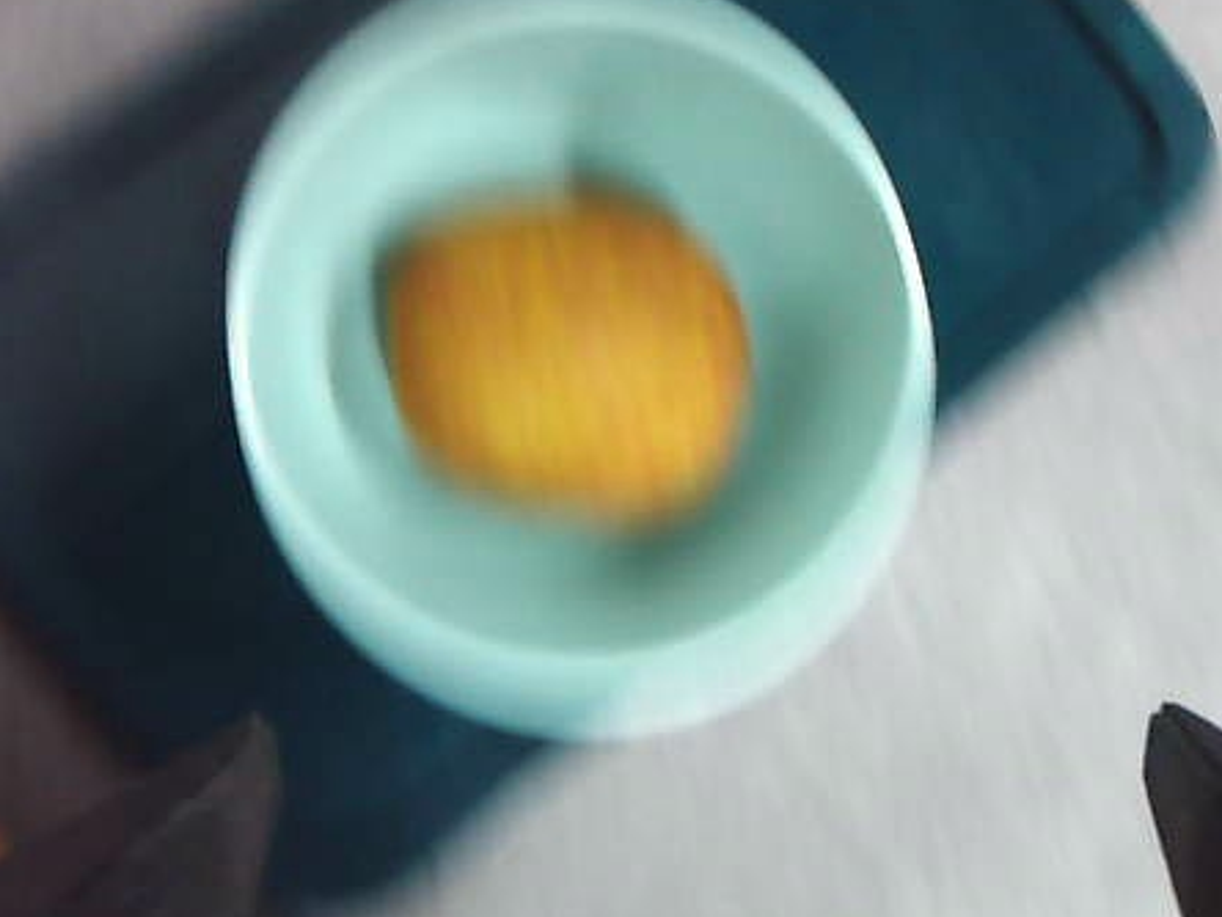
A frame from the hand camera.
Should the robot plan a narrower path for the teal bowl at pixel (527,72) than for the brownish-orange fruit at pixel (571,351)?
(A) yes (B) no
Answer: B
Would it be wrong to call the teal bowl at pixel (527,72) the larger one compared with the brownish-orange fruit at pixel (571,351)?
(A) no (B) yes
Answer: A
